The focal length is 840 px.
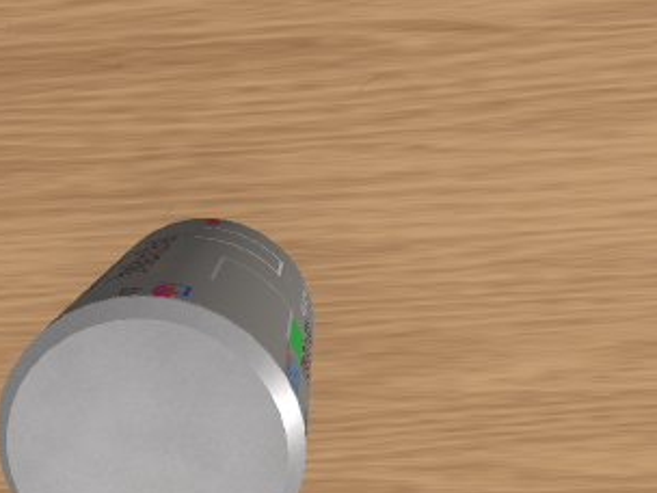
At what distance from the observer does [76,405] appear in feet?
0.62

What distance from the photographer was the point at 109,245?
11.59 inches

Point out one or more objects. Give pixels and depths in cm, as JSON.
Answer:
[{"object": "can", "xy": [167, 407], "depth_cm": 19.0}]

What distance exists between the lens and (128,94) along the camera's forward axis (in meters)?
0.28

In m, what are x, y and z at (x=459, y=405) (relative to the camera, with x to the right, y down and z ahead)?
(0.048, 0.058, 0.307)

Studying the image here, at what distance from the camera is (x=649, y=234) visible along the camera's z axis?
294 millimetres

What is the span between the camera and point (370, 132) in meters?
0.29

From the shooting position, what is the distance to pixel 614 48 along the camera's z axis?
0.922 feet

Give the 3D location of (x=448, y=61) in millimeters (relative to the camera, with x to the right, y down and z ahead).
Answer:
(39, -60, 282)

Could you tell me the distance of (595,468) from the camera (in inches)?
12.28

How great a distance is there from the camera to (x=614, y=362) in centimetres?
30.3
